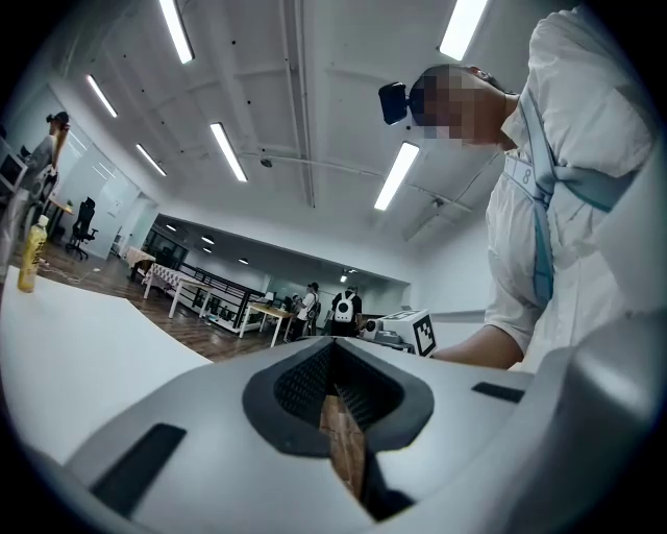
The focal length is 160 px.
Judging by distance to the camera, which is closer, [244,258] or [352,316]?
[352,316]

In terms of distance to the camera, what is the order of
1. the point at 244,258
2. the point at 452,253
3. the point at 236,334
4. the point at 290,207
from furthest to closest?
the point at 244,258 → the point at 290,207 → the point at 236,334 → the point at 452,253

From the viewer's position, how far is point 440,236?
269.5cm

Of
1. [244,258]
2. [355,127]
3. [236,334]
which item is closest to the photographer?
[355,127]

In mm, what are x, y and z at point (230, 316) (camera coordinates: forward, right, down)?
(3315, -2467, 1218)

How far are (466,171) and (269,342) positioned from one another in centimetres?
458.5

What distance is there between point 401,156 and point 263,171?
9.207 ft

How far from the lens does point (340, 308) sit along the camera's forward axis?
108.80 inches

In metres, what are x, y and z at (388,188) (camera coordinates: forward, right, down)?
(1.872, 0.715, -1.016)

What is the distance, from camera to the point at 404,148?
1304 millimetres

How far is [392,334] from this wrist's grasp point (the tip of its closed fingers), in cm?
12.2

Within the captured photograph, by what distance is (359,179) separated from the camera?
2.559 metres

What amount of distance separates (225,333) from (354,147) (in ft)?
12.733

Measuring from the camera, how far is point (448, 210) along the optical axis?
7.266 ft

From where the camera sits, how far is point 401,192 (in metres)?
2.437

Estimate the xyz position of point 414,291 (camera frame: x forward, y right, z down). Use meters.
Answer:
(3.088, 1.705, 0.537)

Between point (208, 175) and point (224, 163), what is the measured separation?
0.988 m

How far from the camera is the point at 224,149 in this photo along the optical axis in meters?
1.753

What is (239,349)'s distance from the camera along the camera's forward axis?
81.42 inches

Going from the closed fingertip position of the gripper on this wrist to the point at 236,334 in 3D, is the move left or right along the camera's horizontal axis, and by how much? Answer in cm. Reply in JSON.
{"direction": "left", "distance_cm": 193.9}

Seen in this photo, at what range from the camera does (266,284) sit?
4685 mm

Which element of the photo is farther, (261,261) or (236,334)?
(261,261)

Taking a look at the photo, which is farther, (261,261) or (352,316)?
(261,261)

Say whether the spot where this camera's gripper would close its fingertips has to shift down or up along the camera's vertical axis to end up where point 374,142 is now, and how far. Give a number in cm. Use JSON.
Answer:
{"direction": "up", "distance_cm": 180.5}

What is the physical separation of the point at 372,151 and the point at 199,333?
12.766 feet

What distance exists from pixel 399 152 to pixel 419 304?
8.788 ft

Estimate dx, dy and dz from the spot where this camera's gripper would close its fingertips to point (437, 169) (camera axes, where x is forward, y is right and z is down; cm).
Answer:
(169.2, 147.2, -143.3)
